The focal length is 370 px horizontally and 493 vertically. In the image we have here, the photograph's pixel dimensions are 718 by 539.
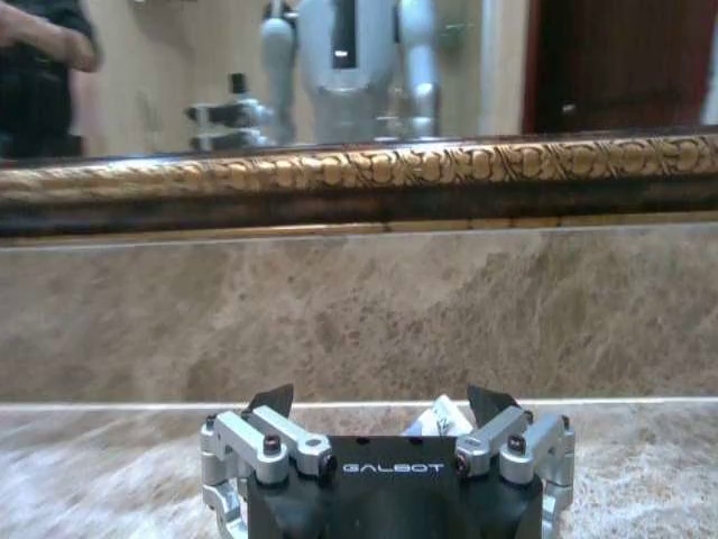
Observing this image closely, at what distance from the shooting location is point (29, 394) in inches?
14.30

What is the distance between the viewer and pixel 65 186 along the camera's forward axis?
0.32 metres

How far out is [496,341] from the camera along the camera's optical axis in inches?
12.84

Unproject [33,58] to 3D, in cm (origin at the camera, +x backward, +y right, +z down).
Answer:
(-108.5, -98.1, -48.6)

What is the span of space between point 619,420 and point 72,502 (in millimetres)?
433

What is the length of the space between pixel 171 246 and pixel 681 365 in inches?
18.07

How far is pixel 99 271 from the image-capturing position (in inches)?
13.29

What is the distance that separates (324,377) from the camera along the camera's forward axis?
34.2 centimetres

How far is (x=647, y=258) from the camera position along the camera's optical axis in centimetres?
30.6

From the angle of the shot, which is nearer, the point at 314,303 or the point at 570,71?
the point at 314,303

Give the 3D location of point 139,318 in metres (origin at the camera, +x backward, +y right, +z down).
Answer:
(-0.343, -0.210, 0.029)

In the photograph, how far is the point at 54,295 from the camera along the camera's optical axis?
345mm

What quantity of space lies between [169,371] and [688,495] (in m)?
0.42

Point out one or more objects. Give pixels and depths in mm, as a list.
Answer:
- small white tube (440, 417): 298 mm

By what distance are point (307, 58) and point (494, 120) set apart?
96.0cm

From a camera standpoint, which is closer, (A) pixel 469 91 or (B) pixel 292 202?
(B) pixel 292 202

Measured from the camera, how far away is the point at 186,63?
2218 mm

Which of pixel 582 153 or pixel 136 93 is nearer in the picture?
pixel 582 153
